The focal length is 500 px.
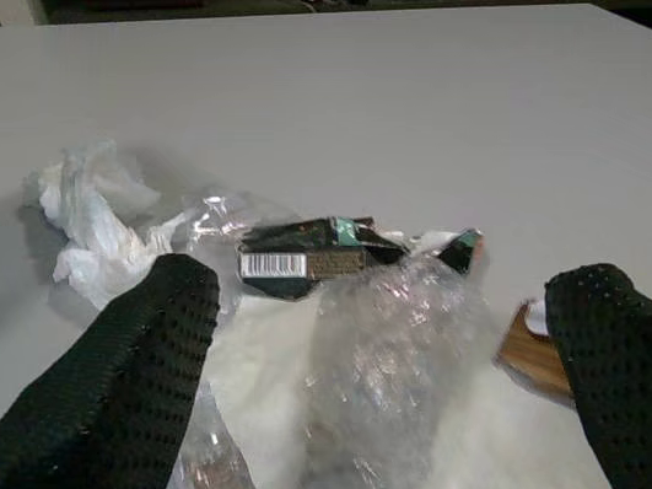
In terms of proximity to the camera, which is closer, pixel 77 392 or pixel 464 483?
pixel 77 392

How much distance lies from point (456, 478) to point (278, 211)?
167 millimetres

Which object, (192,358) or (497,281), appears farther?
(497,281)

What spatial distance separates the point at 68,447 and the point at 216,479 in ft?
0.363

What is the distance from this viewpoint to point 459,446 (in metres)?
0.174

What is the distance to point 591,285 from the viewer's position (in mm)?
87

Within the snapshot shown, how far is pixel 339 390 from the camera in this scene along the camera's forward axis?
165 millimetres

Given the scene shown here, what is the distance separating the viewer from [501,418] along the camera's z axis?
0.598 feet

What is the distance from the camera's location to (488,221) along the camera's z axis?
0.277m

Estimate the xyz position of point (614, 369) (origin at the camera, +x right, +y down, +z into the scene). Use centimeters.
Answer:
(4.6, 2.0, 7.7)

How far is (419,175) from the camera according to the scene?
315mm

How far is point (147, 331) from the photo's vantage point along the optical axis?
0.072 meters

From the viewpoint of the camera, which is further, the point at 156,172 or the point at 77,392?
the point at 156,172

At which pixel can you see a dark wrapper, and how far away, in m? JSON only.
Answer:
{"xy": [305, 250], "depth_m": 0.216}

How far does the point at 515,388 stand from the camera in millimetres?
192

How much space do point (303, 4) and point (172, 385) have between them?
1015mm

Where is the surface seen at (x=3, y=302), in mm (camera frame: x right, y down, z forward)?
(-150, 27, 239)

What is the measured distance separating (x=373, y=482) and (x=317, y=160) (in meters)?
0.217
